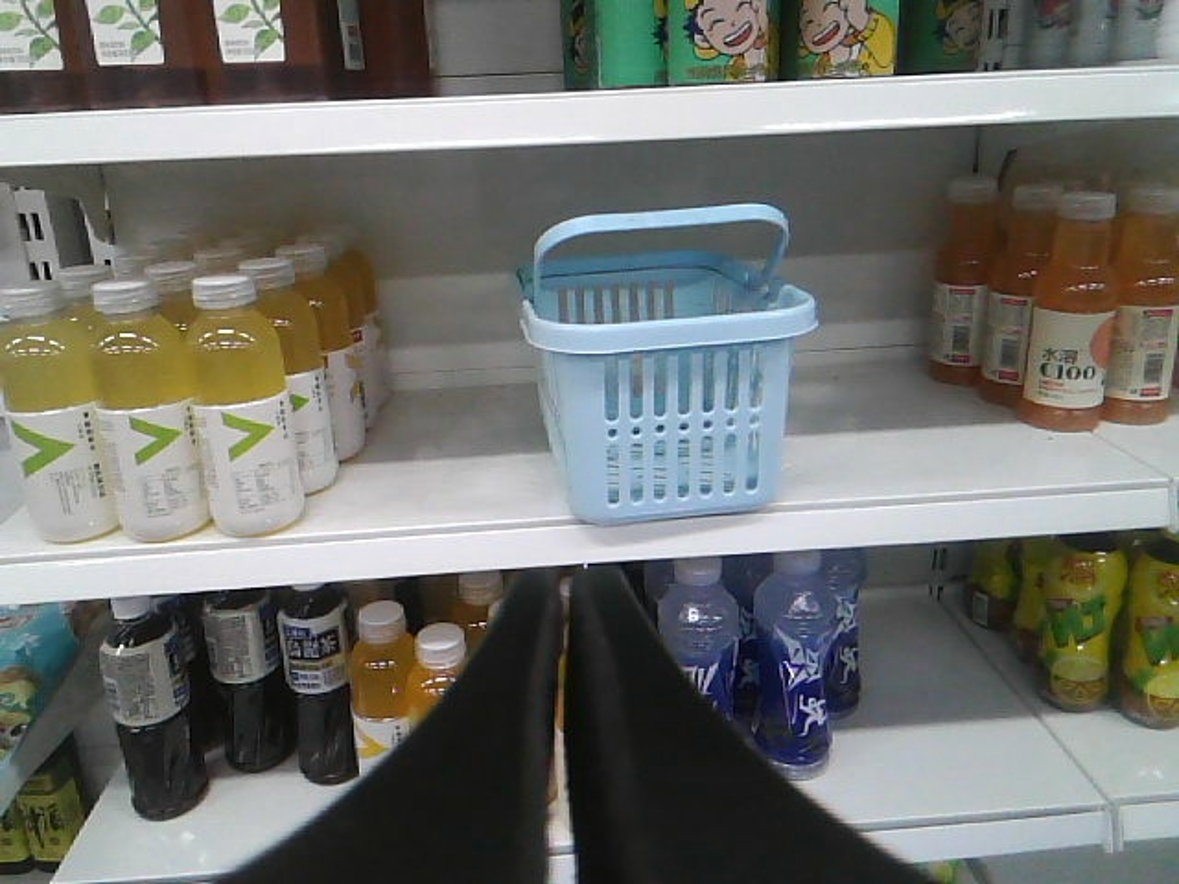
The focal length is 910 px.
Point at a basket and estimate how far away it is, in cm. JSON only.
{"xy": [665, 348], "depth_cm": 58.1}
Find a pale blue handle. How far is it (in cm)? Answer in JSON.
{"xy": [619, 221], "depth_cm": 58.6}
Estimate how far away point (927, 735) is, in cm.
86.6
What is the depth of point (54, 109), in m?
0.59
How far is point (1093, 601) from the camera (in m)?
0.84
